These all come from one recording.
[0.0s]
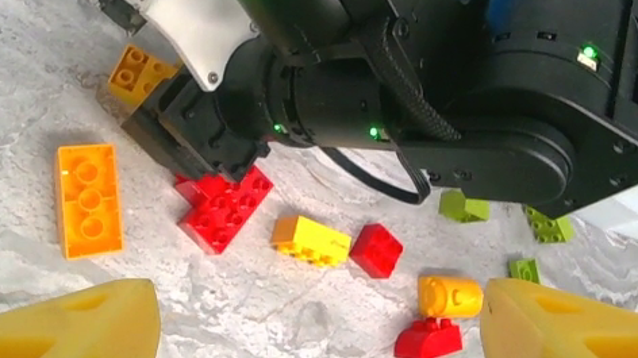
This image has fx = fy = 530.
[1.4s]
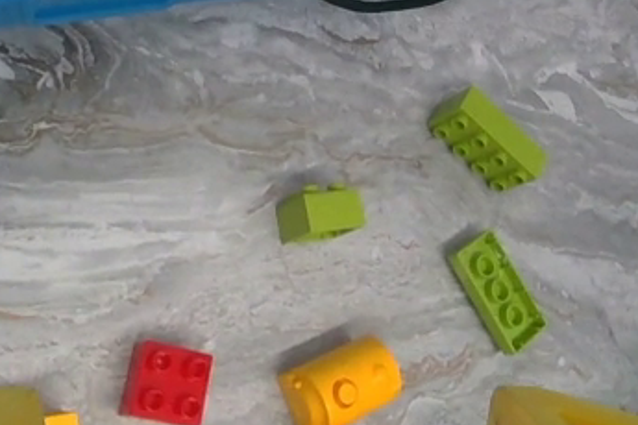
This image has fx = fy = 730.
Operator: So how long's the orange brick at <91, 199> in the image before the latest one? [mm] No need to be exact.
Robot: 65 mm.
